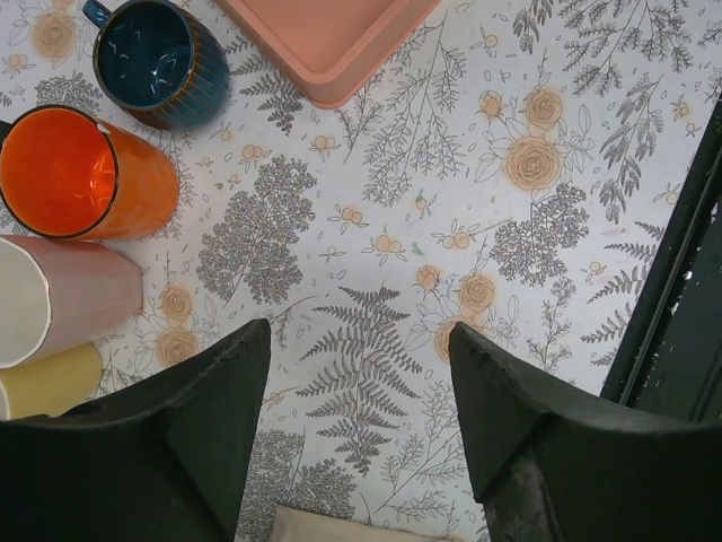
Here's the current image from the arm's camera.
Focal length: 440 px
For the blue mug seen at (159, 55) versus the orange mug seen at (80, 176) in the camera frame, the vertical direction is up.
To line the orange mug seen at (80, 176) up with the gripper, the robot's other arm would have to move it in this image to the right.
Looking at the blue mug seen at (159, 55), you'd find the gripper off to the right in this shot.
